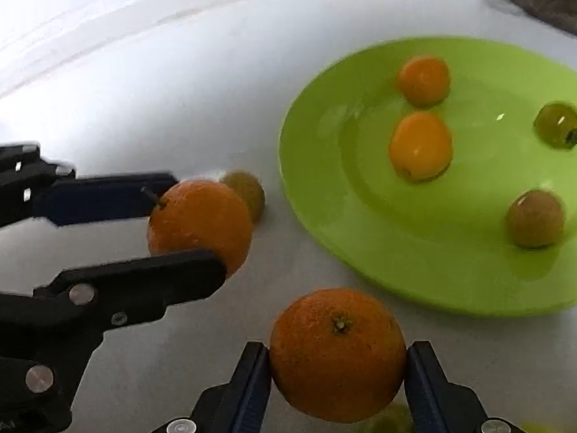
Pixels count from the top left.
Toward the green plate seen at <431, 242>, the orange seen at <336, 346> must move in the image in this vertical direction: up.
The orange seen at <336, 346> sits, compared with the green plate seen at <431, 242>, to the left in the photo.
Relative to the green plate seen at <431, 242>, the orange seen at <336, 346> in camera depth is closer.
